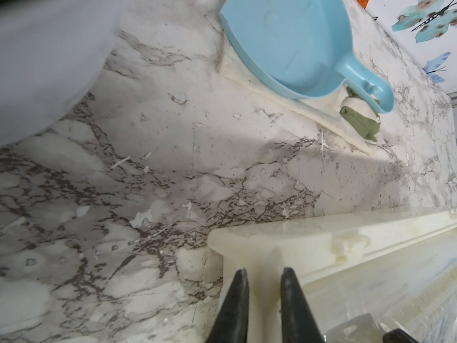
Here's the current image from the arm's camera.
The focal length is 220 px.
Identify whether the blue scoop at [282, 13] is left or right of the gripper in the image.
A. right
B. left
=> A
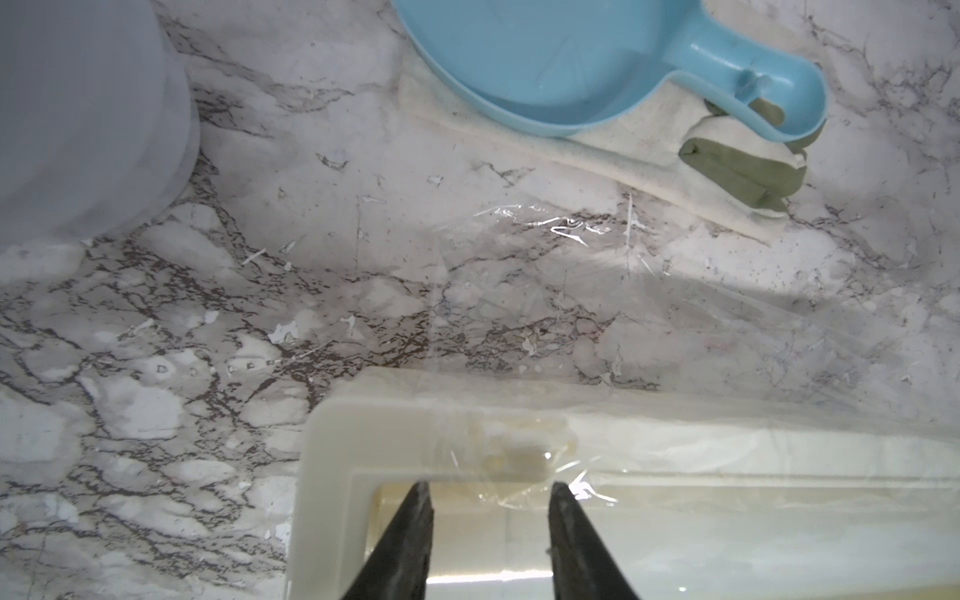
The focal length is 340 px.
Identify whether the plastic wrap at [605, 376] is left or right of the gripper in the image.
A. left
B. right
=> B
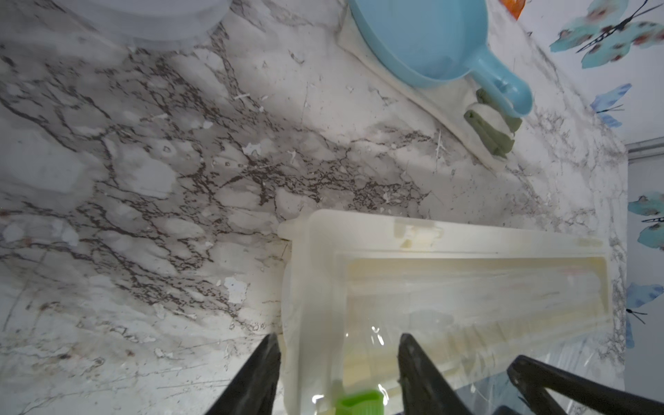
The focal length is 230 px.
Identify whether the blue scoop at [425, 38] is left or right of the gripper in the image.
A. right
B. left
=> A
